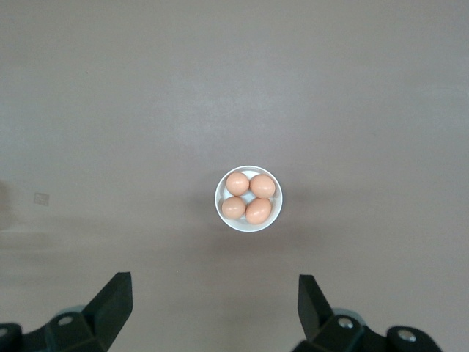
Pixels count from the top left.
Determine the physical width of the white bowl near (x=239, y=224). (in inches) 4.8in.
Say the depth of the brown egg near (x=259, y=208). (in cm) 50.5cm.
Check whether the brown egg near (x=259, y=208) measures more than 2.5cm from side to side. Yes.
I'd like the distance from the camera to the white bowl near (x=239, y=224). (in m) 0.516m.
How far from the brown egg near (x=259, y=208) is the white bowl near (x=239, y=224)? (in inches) 1.8in.
